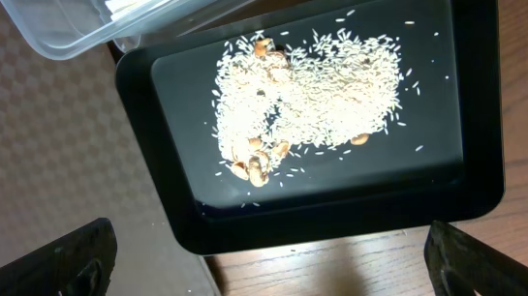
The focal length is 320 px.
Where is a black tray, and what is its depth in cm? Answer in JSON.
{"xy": [395, 187], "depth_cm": 28.5}
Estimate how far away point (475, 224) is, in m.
0.29
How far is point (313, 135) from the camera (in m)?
0.28
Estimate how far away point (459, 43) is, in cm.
23.7
